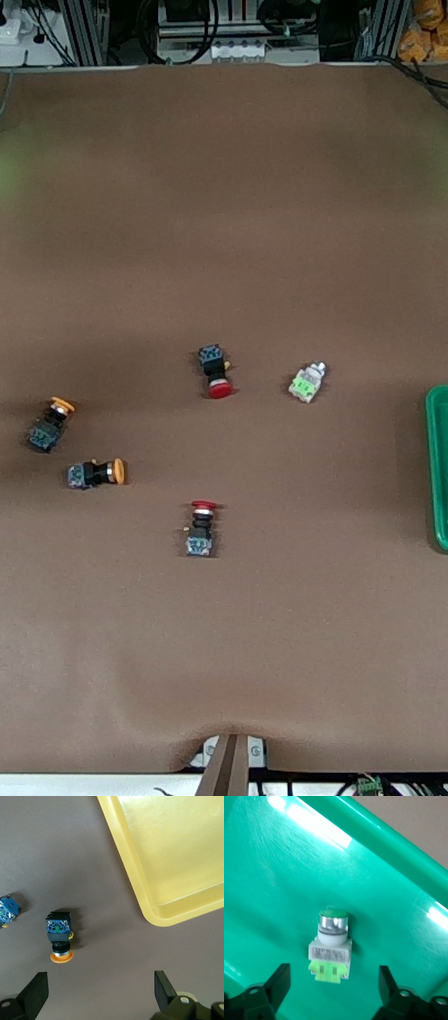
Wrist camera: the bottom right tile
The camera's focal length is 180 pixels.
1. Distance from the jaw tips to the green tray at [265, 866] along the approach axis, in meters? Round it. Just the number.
0.02
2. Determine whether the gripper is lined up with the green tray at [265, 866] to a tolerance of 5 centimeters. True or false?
False
